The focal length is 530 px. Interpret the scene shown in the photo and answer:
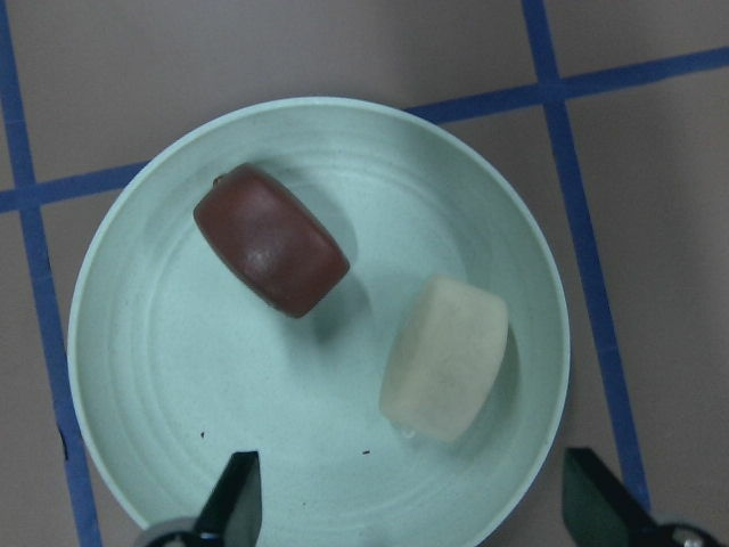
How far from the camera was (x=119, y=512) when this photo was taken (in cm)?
23.1

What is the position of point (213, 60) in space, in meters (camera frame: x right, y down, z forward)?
(-0.070, -0.095, 0.236)

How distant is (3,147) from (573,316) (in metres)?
0.265

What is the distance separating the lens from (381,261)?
0.230 metres

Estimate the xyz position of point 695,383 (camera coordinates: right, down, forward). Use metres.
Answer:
(0.144, 0.049, 0.232)

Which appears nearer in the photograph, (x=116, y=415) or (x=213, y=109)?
(x=116, y=415)

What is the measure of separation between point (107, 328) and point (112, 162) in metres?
0.075

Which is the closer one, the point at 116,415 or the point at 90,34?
the point at 116,415

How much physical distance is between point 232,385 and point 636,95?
0.722 ft

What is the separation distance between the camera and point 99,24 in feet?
0.777

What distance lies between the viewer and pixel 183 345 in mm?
228

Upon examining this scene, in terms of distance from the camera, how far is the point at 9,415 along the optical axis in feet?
0.763

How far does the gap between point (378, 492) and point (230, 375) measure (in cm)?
8.1

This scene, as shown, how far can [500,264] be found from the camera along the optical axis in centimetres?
22.3

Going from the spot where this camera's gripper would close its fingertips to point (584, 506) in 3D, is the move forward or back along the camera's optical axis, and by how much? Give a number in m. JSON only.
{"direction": "back", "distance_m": 0.029}

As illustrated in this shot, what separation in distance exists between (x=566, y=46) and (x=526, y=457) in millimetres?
179

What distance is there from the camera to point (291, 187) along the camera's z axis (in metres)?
0.231

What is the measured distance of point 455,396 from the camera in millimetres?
195

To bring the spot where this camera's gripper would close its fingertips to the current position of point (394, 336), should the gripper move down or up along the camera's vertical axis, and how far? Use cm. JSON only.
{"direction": "up", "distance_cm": 3.0}

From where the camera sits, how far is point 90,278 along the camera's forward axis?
0.209 metres

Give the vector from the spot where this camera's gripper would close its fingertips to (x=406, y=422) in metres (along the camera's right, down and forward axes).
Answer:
(0.002, -0.001, 0.042)

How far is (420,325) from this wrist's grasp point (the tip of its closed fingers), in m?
0.057

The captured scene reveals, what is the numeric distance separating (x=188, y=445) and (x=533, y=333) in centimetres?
15.3

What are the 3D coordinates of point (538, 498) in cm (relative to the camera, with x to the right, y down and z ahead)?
(7.4, 9.9, 23.1)
